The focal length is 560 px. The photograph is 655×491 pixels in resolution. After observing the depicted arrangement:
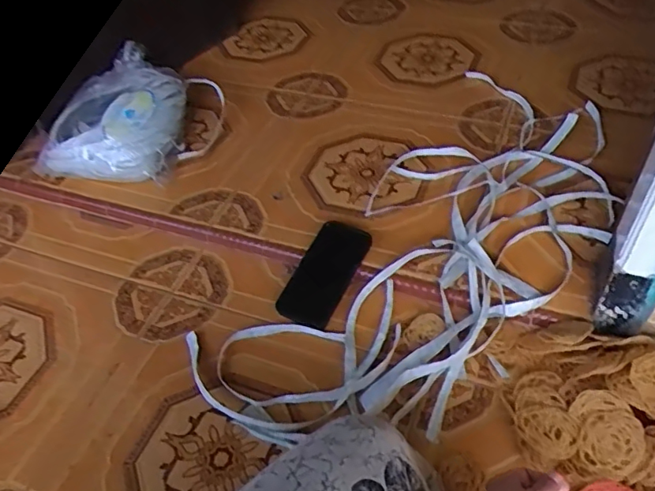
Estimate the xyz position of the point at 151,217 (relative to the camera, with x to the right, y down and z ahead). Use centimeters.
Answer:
(-29.4, -4.7, 93.8)

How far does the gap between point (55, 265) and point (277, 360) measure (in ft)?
1.304

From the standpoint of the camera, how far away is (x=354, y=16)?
1.524 metres

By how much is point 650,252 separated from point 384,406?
35.4cm

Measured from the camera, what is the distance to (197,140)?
3.495ft

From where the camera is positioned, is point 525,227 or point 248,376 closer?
point 248,376

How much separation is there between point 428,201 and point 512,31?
2.193 feet

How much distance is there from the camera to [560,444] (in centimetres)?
63.9

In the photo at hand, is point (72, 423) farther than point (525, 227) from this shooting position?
No

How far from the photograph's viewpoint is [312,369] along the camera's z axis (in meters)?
0.725

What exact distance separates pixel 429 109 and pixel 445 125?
0.060m

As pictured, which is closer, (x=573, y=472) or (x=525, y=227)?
(x=573, y=472)

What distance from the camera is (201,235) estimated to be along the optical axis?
2.963 feet

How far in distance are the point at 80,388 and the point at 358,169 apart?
58.0 cm

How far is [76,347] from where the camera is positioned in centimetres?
77.9

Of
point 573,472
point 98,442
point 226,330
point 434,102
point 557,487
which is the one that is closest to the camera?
point 557,487

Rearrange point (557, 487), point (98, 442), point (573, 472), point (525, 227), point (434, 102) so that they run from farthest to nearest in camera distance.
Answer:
point (434, 102) → point (525, 227) → point (98, 442) → point (573, 472) → point (557, 487)

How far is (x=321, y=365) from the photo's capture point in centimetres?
72.6

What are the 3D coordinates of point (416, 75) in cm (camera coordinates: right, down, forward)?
(19.5, -37.4, 123.9)

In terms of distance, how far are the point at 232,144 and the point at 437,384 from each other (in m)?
0.623

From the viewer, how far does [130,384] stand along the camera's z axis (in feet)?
2.403

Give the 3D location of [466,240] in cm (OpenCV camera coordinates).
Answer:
(20.2, -0.7, 81.7)

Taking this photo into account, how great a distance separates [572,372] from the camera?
0.692 metres
